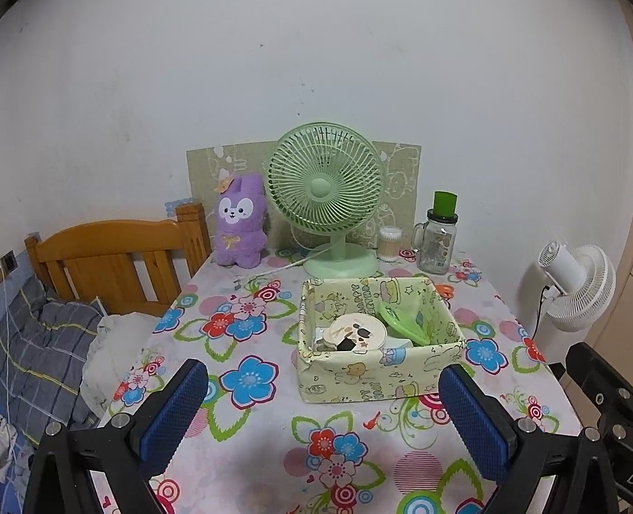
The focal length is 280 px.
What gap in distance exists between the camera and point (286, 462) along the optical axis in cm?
24.7

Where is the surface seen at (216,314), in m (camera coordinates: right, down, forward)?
(-0.189, 0.107, 0.496)

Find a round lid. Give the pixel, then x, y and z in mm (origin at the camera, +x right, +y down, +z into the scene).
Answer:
[357, 332], at (52, 95, 340)

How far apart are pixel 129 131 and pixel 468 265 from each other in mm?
1007

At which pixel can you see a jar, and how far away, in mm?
[439, 246], 582 mm

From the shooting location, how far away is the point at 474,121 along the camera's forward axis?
0.579 metres

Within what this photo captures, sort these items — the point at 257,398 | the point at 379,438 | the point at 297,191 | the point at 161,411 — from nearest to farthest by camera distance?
the point at 161,411
the point at 379,438
the point at 257,398
the point at 297,191

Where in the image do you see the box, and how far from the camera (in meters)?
[378,378], 0.289 meters

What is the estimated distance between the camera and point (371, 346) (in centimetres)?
31.8

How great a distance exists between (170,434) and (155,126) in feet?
2.571

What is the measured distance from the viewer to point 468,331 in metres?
0.428

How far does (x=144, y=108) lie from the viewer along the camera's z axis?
579 millimetres

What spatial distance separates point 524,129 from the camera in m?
0.564

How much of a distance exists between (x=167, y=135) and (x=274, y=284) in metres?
0.500

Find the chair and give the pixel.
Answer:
(106, 260)

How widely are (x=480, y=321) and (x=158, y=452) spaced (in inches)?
20.99

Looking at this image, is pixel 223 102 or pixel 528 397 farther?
pixel 223 102

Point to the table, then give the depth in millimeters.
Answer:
(269, 500), 202 millimeters

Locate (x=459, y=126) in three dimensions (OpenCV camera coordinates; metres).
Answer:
(0.360, -0.342, 0.590)

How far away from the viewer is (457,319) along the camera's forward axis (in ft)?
1.516

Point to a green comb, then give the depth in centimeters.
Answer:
[398, 321], 34.9 centimeters

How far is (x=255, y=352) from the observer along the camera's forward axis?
1.340ft

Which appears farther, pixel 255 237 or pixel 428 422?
pixel 255 237
